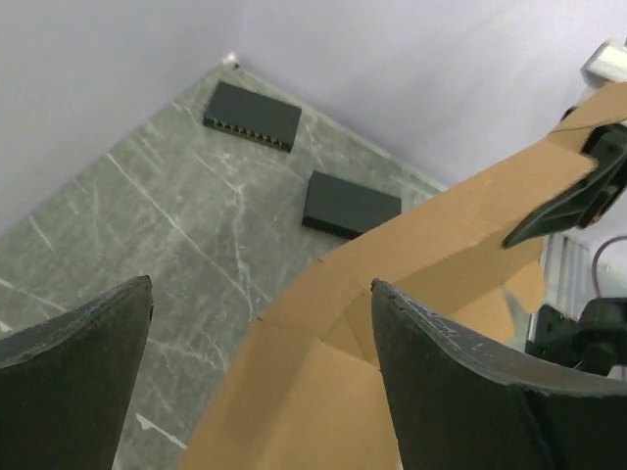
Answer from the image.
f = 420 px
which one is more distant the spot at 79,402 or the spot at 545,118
the spot at 545,118
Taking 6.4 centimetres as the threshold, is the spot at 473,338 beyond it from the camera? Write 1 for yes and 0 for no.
1
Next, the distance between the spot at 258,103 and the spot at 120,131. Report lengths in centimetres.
24.4 centimetres
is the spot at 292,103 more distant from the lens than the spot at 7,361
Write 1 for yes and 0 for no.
1
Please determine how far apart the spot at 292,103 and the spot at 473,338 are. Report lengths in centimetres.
81.1 centimetres
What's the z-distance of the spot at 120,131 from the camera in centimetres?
63.4 centimetres
